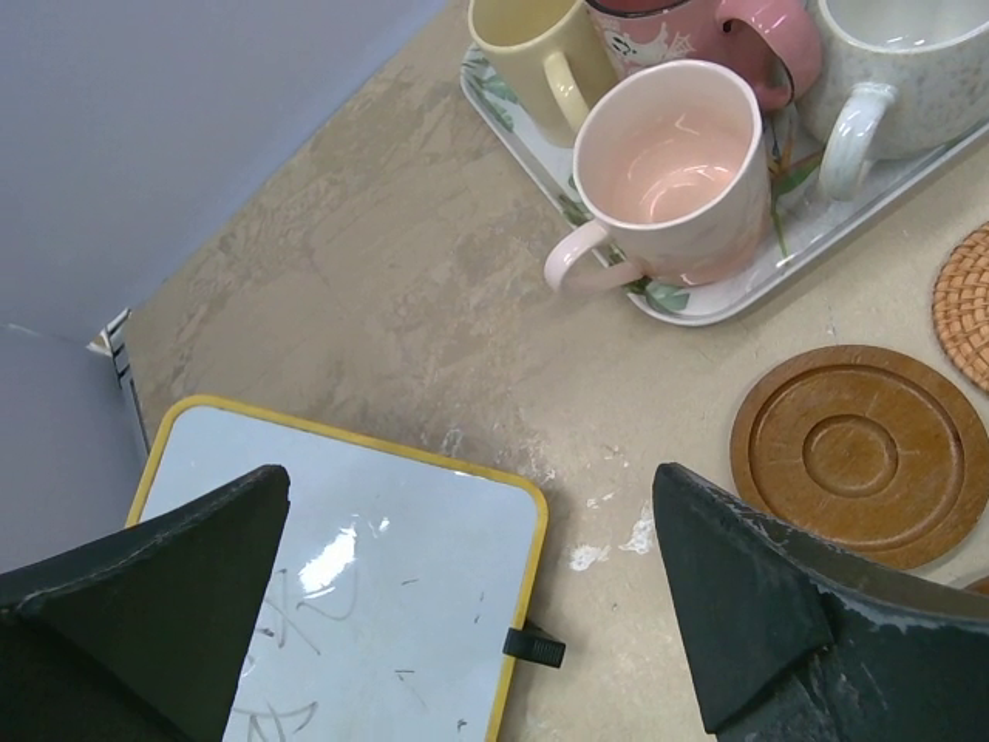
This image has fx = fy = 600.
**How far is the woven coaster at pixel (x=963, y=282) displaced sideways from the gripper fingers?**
Roughly 0.234 meters right.

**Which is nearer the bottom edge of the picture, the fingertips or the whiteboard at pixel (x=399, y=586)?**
The whiteboard at pixel (x=399, y=586) is nearer the bottom of the picture than the fingertips.

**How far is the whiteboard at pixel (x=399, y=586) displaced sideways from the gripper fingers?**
Roughly 0.045 meters left.

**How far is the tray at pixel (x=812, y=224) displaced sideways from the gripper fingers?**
Roughly 0.179 meters right.

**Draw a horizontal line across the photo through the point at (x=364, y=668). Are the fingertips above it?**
Yes.

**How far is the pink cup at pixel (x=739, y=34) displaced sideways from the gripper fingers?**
Roughly 0.119 meters right.

